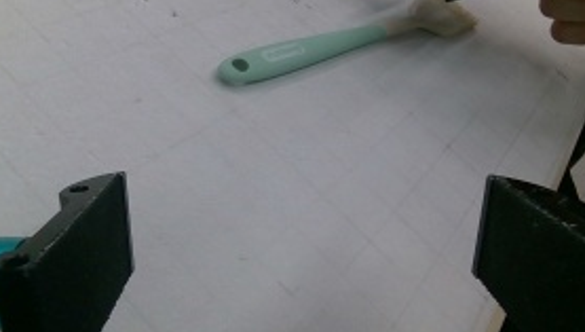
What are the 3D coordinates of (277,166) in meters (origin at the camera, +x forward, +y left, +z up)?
(0.173, 0.006, 0.000)

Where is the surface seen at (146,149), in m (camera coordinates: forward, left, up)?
(0.153, 0.050, 0.006)

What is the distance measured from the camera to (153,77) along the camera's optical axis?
6.86 inches

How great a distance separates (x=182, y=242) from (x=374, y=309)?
0.221ft

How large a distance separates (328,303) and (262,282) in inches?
0.89

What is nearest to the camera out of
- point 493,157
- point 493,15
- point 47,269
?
point 47,269

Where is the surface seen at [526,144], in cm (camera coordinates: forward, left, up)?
(25.3, -12.4, 1.1)

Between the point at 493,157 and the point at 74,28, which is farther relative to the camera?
the point at 493,157

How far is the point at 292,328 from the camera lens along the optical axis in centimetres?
13.7

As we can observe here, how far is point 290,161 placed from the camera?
177 millimetres

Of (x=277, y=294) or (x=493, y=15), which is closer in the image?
(x=277, y=294)

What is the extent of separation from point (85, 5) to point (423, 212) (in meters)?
0.16

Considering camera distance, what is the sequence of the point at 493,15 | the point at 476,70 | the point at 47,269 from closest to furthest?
1. the point at 47,269
2. the point at 476,70
3. the point at 493,15

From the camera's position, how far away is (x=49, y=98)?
150 mm

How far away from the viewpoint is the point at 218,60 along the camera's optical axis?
0.640 feet

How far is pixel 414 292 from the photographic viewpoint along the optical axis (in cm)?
16.4

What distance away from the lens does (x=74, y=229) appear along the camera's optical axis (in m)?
0.07

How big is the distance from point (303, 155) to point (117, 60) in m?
0.08

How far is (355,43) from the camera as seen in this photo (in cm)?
23.8

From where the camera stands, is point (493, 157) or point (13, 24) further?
point (493, 157)

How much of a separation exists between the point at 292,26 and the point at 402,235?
0.389ft

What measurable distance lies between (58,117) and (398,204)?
0.427 ft

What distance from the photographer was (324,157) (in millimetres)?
186
